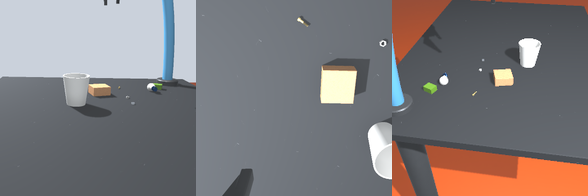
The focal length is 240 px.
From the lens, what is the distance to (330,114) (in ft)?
1.543

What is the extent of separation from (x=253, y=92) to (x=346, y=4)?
0.224 meters

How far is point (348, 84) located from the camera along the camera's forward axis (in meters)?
0.412

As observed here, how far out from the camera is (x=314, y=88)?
450 mm

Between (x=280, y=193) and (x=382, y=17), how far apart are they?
1.413 feet

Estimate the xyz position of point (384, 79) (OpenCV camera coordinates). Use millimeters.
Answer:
(167, -35, 436)

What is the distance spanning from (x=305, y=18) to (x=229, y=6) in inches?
4.85

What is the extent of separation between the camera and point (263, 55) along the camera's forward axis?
42.8 cm

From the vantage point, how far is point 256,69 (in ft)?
1.439

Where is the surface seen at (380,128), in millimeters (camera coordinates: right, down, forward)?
(165, 58, 451)

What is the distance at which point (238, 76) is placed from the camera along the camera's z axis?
44.5 centimetres

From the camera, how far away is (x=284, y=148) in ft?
1.667

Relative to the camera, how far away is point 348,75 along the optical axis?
405 millimetres

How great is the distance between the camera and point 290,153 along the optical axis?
20.19 inches

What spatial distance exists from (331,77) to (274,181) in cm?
28.4

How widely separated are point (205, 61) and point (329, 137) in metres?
0.276

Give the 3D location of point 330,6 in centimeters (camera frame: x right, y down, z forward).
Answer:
(6.0, -14.9, 38.9)
